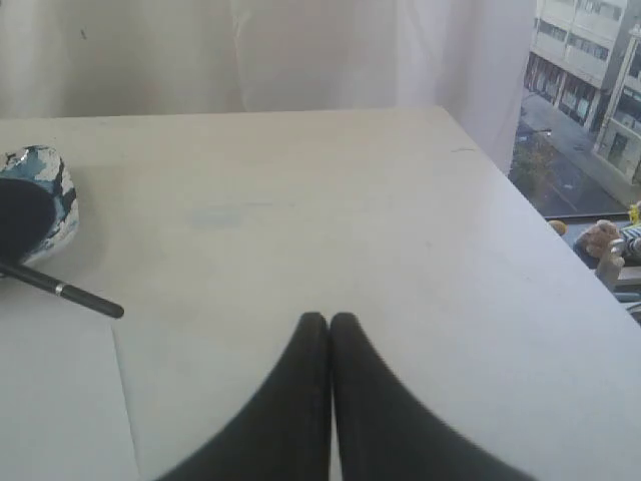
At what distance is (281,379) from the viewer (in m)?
0.09

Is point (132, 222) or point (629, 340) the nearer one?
point (629, 340)

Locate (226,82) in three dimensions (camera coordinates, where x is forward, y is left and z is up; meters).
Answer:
(0.773, 0.145, 0.213)

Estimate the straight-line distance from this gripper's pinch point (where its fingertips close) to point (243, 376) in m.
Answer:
0.21

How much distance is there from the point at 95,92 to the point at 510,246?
2.098 ft

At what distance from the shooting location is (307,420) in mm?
74

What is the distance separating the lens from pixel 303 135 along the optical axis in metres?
0.64

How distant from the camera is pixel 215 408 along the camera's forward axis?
11.50 inches

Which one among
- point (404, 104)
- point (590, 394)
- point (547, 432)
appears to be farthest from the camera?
point (404, 104)

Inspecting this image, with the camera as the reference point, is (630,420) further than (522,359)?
No

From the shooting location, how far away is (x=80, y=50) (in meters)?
0.73

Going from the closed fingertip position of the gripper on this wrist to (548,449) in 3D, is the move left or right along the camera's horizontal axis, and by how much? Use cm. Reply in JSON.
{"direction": "right", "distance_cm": 12.3}

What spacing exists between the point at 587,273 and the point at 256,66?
554 mm

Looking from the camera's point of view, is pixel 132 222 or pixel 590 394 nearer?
pixel 590 394

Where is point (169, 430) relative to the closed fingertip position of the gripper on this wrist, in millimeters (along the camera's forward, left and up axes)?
(160, 86, -85)

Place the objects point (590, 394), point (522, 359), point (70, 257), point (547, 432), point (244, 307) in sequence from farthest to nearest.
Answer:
point (70, 257) → point (244, 307) → point (522, 359) → point (590, 394) → point (547, 432)

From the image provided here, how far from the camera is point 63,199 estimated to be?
0.47m

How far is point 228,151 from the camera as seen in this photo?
1.969 ft

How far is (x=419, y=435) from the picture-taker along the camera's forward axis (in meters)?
0.07

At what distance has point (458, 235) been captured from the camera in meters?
0.45

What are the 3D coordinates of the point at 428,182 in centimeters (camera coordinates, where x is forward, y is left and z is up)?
(53.1, -11.7, 3.9)

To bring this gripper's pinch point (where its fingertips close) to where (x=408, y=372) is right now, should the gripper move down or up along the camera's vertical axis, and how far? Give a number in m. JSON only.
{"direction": "down", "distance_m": 0.064}

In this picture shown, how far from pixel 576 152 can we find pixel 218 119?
2128mm

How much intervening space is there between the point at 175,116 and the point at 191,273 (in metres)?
0.37

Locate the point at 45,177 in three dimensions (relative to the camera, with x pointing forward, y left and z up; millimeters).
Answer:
(514, 283, 43)

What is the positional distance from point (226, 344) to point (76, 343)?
10.1cm

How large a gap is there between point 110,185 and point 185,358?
0.27 m
